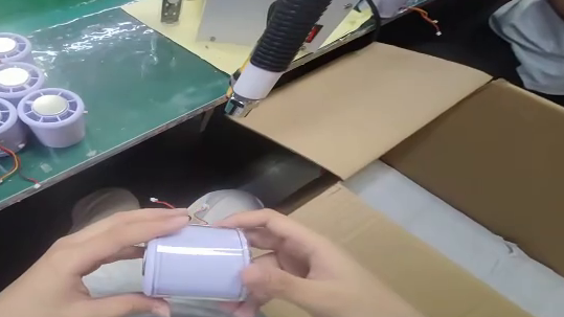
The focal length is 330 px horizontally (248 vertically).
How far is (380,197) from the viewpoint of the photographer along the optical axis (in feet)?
2.611

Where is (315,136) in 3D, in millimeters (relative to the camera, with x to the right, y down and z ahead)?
(34, -34, 437)

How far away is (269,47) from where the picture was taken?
235mm

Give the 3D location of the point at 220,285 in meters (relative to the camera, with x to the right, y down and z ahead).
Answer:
(-0.032, 0.092, 0.185)

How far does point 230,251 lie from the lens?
0.191 meters

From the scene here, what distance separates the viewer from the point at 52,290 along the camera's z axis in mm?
151

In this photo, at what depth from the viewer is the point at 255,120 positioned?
1.427ft

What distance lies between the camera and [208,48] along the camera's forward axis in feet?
1.386

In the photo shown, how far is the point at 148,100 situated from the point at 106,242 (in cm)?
23.6

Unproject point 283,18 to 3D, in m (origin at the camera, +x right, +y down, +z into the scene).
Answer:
(0.000, -0.115, 0.221)

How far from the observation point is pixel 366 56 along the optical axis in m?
0.597

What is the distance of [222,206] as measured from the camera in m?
0.540

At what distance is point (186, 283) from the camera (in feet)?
0.585
